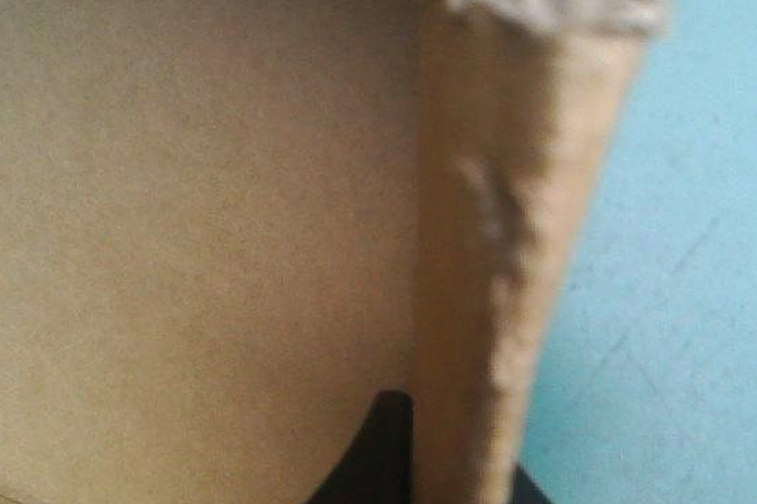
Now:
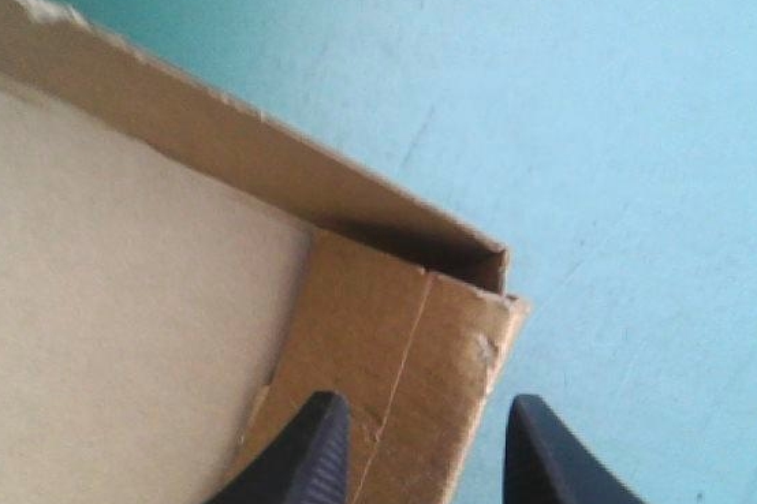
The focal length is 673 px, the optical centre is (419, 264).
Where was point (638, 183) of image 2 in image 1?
out of view
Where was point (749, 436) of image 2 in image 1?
out of view
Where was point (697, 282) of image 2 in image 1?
out of view
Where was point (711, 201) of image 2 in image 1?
out of view
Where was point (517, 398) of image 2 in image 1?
on the gripper
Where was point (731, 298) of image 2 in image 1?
out of view
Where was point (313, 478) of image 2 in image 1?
on the gripper
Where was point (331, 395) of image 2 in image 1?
on the gripper
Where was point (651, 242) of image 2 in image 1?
out of view
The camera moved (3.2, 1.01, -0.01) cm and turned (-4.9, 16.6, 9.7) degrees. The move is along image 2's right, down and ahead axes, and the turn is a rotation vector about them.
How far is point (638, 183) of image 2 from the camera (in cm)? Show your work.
Match in image 1: out of view, so can't triangulate
Depth ≈ 26.8 cm
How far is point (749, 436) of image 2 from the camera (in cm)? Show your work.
Match in image 1: out of view, so can't triangulate
Depth ≈ 28.4 cm
